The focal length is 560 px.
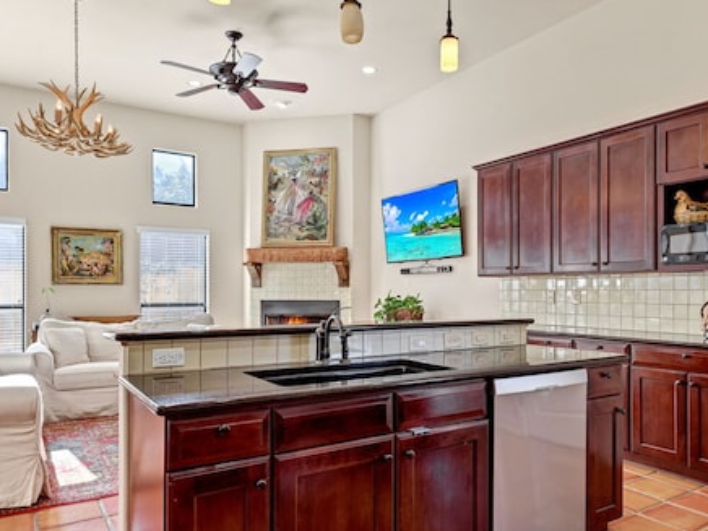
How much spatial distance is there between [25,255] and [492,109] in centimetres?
584

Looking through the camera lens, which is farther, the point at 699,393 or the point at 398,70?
the point at 398,70

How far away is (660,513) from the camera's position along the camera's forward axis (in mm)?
3026

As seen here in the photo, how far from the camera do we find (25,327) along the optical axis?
7068 mm

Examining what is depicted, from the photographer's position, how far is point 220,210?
8.44 metres

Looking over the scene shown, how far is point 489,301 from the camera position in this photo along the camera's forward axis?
5.83 m

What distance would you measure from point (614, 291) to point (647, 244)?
0.66 meters

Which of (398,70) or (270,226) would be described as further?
(270,226)

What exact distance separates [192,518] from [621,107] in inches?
174

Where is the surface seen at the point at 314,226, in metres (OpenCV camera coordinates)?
(-0.55, -0.55, 8.01)

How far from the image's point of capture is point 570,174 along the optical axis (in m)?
4.63

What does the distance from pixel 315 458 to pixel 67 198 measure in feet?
22.0

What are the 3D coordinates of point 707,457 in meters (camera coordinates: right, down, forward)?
(2.23, 1.21, 3.34)

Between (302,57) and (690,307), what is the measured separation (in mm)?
4479

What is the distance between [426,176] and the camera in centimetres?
691

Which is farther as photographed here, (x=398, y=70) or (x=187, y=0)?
(x=398, y=70)

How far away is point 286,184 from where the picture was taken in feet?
26.7

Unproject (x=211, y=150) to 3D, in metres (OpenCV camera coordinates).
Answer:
(-2.07, -1.68, 8.40)

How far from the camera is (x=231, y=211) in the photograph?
851cm

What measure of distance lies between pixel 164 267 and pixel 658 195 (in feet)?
20.9

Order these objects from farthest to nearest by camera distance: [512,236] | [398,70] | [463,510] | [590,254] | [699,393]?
[398,70], [512,236], [590,254], [699,393], [463,510]

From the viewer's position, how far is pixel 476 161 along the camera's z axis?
6.07 m

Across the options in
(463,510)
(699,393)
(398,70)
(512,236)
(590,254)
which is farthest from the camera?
(398,70)
